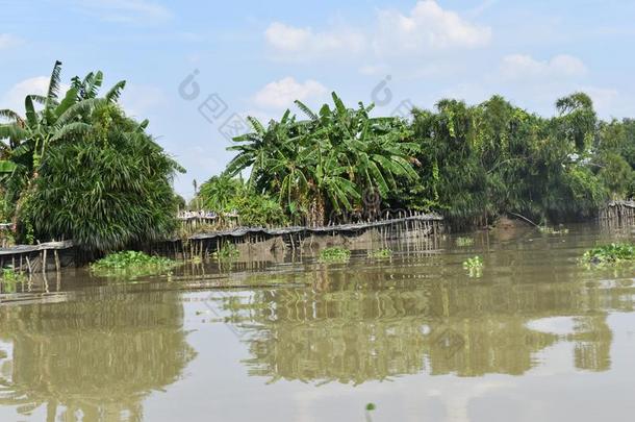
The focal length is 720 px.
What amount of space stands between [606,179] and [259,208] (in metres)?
31.3

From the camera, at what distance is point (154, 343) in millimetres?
8172

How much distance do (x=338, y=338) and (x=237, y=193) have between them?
72.3ft

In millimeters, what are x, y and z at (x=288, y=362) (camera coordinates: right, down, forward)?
(-273, 1437, 6832)

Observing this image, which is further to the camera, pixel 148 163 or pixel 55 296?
pixel 148 163

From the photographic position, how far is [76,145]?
67.4ft

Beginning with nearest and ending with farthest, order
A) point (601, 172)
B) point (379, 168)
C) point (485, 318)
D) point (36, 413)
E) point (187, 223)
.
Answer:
point (36, 413) → point (485, 318) → point (187, 223) → point (379, 168) → point (601, 172)

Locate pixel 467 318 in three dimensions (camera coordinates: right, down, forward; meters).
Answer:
(1.80, 1.29, 8.61)

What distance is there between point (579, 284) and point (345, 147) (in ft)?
68.1

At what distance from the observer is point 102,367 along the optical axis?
7.04m

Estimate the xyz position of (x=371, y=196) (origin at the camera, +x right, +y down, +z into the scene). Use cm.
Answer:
(259, -71, 3472)

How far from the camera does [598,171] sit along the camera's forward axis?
169ft

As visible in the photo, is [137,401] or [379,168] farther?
[379,168]

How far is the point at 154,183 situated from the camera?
842 inches

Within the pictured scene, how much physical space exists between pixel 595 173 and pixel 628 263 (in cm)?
4020

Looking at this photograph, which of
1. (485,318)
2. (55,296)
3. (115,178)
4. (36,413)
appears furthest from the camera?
(115,178)

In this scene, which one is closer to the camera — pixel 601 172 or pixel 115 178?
pixel 115 178

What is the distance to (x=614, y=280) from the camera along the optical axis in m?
11.5

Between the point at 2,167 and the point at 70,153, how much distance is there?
2625 millimetres

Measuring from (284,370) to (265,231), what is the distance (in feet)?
66.5

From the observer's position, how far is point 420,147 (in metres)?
36.4

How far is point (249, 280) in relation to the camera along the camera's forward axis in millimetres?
14625

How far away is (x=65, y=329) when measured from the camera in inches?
366
